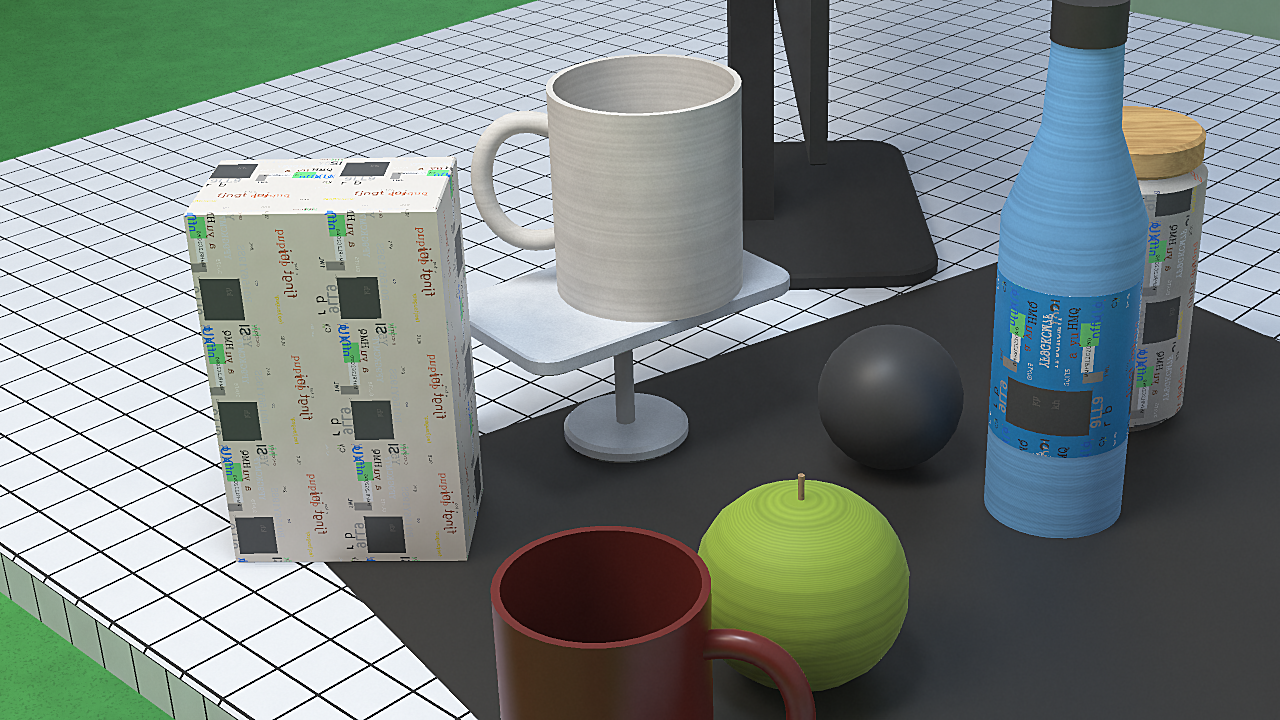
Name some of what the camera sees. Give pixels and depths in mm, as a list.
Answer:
- box (339, 357): 760 mm
- bottle (1068, 293): 752 mm

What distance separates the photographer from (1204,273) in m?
1.048

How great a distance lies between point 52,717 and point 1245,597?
1.564 metres

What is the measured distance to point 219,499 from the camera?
0.858 metres

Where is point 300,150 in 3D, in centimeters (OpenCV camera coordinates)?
(-23.4, -14.4, 127.8)

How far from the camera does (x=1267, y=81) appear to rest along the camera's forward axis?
1.344 meters

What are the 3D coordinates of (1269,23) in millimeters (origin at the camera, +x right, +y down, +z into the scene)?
(1343, -718, 3956)

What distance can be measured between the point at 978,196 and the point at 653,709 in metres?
0.638

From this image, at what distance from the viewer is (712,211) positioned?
819 millimetres

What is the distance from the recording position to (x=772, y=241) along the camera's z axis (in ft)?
3.555

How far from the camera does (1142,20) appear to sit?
4.885 ft

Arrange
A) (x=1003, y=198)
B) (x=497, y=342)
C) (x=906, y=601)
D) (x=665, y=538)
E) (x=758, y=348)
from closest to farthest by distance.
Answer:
1. (x=665, y=538)
2. (x=906, y=601)
3. (x=497, y=342)
4. (x=758, y=348)
5. (x=1003, y=198)

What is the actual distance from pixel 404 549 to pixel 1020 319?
0.279 meters

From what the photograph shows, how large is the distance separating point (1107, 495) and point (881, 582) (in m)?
0.168

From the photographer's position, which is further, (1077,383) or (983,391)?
(983,391)

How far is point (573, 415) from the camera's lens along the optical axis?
902mm

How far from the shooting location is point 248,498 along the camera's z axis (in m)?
0.792

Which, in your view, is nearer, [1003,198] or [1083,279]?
[1083,279]
